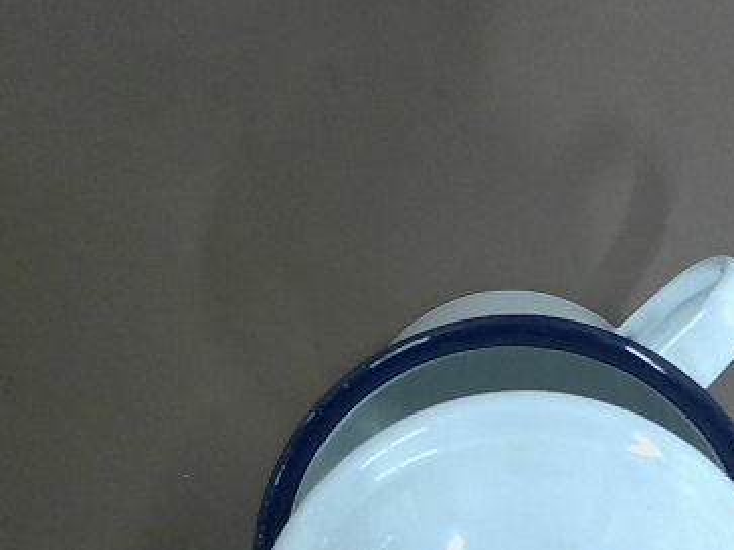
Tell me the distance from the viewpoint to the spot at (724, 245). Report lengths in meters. Roughly 0.274 m.
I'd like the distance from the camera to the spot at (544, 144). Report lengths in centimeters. The spot at (544, 144) sits about 27.8 cm away.
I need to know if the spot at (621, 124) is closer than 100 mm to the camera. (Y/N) N.
